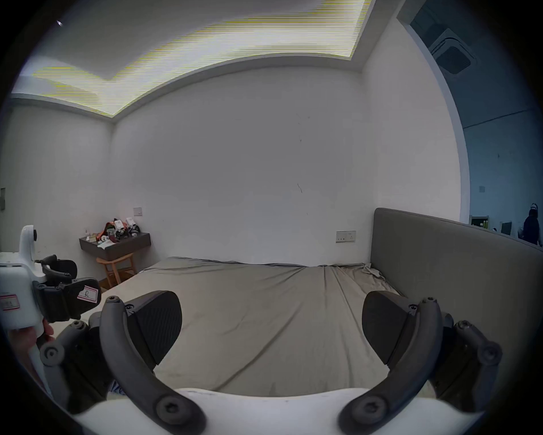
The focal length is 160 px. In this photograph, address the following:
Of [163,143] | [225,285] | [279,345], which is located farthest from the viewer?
[163,143]

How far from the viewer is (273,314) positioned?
28.95 inches

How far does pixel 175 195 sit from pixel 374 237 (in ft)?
6.03

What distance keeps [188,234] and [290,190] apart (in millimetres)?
1029

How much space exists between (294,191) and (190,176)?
94.6 cm

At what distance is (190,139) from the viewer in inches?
51.04

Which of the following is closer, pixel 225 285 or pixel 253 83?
pixel 225 285

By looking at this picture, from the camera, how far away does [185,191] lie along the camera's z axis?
53.96 inches

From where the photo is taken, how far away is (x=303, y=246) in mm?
1327

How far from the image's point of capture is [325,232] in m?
1.29

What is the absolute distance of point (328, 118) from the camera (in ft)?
3.78

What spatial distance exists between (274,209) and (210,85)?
141.0cm

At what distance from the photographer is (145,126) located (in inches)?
51.98

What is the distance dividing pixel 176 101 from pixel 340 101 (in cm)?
164.7

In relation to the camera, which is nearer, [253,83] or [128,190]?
[253,83]

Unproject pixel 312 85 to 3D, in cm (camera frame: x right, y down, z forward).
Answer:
(36.7, -118.0, 111.8)

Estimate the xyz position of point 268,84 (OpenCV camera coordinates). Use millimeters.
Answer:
(-25, -1207, 1155)

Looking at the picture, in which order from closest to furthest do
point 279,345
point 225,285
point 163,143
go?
point 279,345, point 225,285, point 163,143

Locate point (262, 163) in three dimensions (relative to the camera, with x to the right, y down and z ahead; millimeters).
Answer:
(-74, -433, 1266)

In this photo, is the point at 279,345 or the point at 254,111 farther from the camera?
the point at 254,111

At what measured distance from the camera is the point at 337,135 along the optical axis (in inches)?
45.90

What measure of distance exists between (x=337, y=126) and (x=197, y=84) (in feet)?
4.80

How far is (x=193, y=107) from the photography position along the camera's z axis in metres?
1.25
